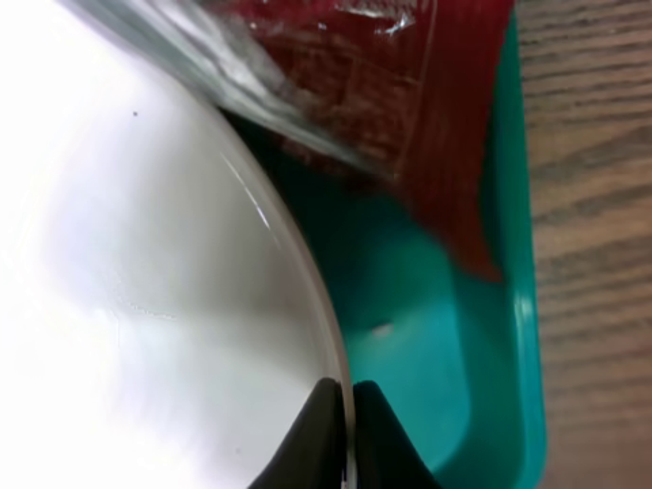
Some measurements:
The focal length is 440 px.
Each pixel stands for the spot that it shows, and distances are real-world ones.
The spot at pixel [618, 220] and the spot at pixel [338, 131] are 65mm apart.
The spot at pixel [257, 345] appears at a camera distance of 111mm.
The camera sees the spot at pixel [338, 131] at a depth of 90mm.
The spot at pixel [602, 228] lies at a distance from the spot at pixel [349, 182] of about 58mm.
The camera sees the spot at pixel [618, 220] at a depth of 94mm.
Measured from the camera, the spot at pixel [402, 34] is 85mm away.
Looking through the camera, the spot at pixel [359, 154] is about 92mm away.
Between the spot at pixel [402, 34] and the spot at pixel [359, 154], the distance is 25mm.
